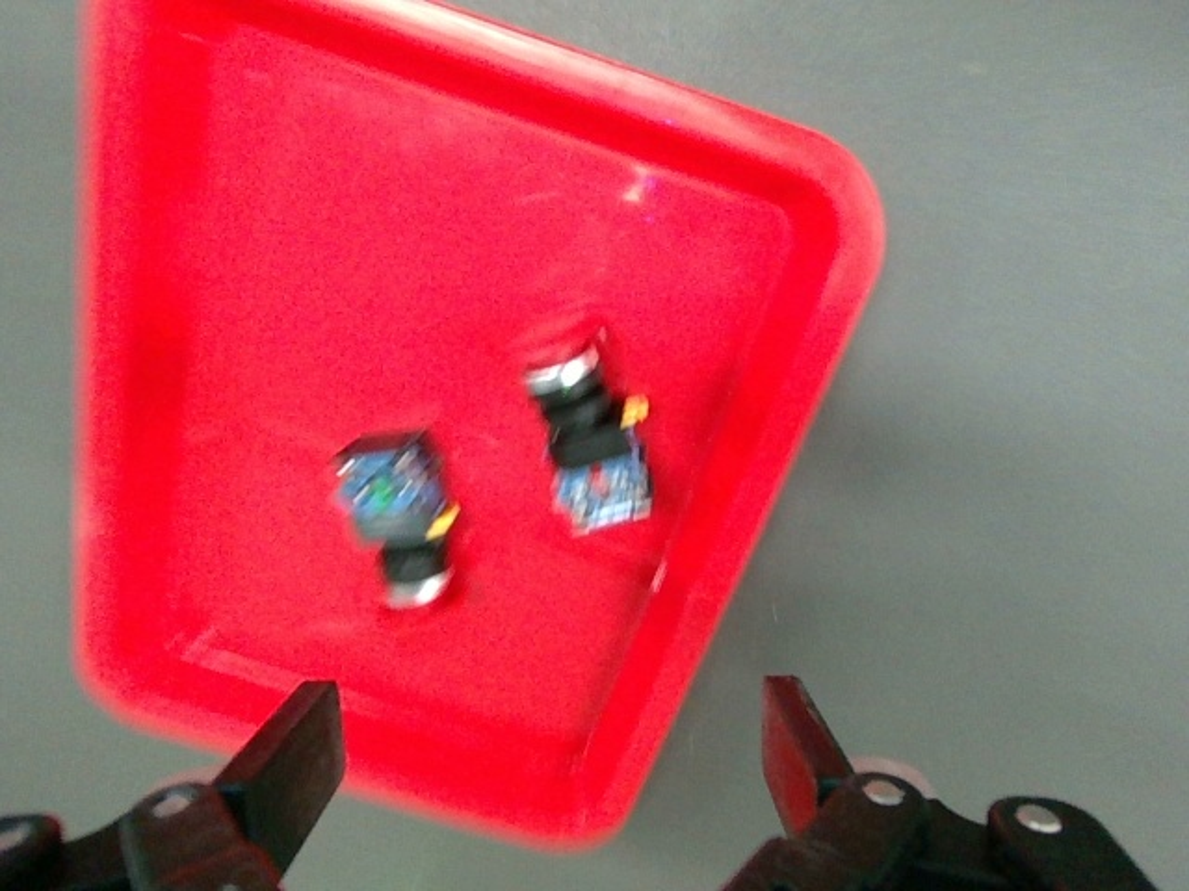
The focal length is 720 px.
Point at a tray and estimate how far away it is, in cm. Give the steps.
Pixel: (279, 242)
Endpoints: (83, 302), (769, 511)
Span in pixels = √((769 − 83)² + (511 − 302)²) = 717 px
Physical span ≈ 27.1 cm
Depth = focal length × physical span ÷ span in pixels = 720 × 27.1 ÷ 717 = 27.2 cm
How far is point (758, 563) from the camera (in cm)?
31.1
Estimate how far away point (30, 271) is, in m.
0.288
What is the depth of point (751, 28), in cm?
23.6
